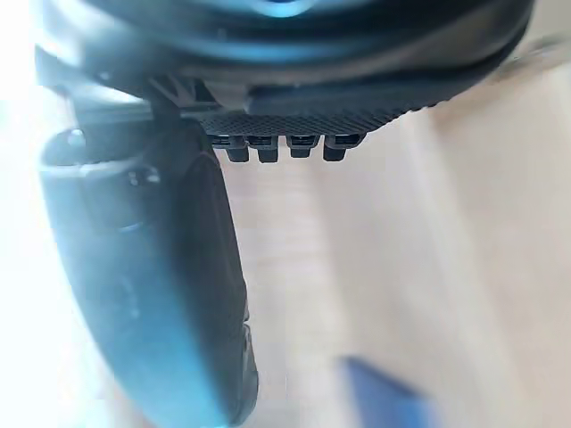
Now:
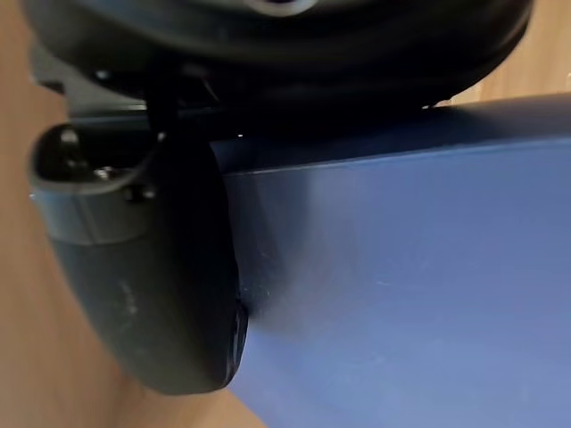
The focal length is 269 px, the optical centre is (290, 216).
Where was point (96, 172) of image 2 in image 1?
on the gripper
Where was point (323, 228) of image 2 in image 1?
out of view
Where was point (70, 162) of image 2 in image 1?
on the gripper
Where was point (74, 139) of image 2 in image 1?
on the gripper
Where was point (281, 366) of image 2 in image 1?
out of view
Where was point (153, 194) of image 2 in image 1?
on the gripper
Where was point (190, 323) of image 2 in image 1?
on the gripper
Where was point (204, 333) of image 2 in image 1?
on the gripper
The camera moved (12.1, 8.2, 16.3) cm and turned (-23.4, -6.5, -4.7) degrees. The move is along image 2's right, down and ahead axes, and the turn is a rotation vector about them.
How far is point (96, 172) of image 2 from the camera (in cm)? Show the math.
Same point in image 1: it moves with the camera, so can't triangulate
Depth by eye ~ 5.0 cm
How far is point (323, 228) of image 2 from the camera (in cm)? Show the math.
Same point in image 1: out of view, so can't triangulate
Depth by eye ~ 6.3 cm
